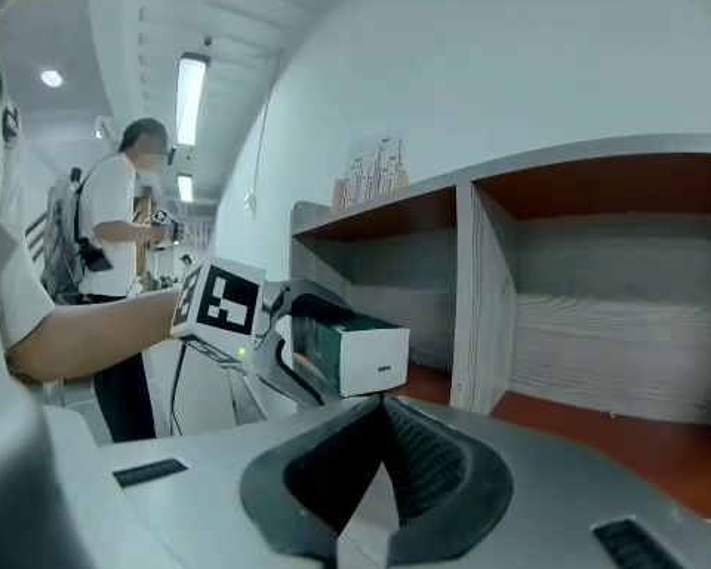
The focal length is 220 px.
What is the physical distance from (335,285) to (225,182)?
3.632 meters

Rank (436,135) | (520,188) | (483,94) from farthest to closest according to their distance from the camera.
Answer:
1. (436,135)
2. (483,94)
3. (520,188)

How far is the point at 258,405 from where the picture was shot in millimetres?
1395

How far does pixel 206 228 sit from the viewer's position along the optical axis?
526.3 cm

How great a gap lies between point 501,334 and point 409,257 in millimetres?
197

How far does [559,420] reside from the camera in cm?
15.1

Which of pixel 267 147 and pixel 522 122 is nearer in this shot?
pixel 522 122

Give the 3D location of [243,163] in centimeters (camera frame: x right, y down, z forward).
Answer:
(-103.1, -108.1, 182.2)

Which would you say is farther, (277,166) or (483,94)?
(277,166)

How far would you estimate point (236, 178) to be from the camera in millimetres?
2149

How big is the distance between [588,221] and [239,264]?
14.08 inches

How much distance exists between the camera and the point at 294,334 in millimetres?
408

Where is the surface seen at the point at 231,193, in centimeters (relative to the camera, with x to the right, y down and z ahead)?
(-141.6, -102.2, 233.0)

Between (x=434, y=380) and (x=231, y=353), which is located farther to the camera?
(x=434, y=380)

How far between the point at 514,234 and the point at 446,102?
0.253 m

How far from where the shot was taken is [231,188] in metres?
2.368

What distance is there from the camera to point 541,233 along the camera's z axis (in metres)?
0.198

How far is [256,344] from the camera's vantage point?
0.759 ft

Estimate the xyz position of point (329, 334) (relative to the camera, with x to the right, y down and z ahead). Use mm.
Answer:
(-30, 56, 253)

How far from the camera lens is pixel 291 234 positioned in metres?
0.395

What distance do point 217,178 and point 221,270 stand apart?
15.097ft

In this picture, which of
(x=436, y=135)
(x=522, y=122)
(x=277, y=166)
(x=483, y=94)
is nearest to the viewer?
(x=522, y=122)
